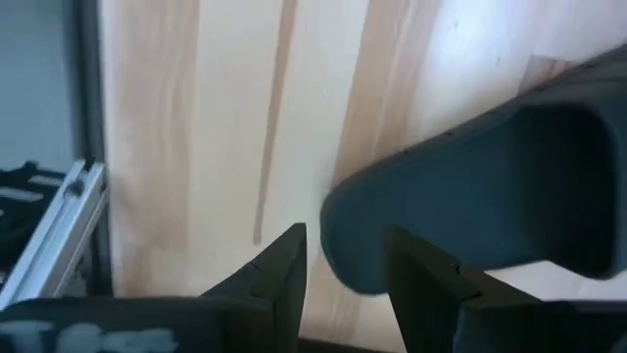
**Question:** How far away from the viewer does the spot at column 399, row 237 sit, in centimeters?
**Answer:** 9.1

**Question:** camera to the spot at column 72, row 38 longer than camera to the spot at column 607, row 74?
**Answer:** yes

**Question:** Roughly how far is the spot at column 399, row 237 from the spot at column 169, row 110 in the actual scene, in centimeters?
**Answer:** 15.6

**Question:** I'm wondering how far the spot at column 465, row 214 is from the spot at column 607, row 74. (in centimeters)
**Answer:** 9.1

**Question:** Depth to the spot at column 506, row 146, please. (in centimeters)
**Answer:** 16.8

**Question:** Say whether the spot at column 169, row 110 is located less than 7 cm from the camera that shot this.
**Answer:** no

